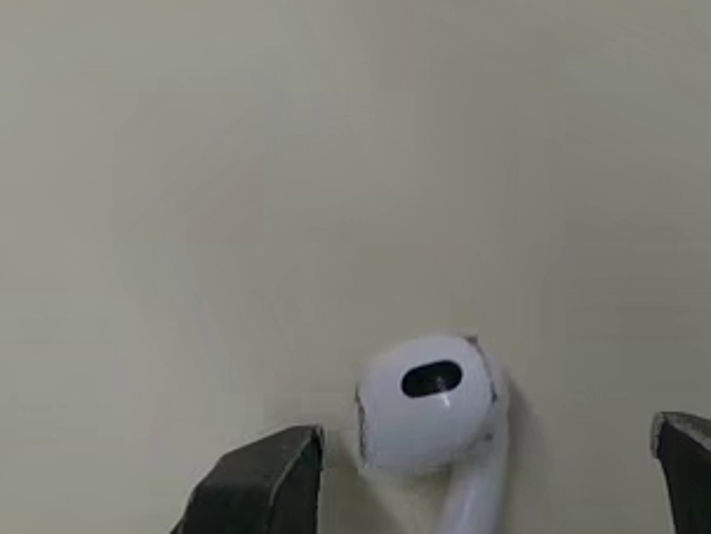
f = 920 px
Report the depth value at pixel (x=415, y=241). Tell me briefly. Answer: Somewhere near 10.8 cm.
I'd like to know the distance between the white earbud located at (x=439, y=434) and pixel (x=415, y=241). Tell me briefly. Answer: Straight line: 2.5 cm.
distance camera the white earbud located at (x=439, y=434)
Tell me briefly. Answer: I'd say 9.4 cm.
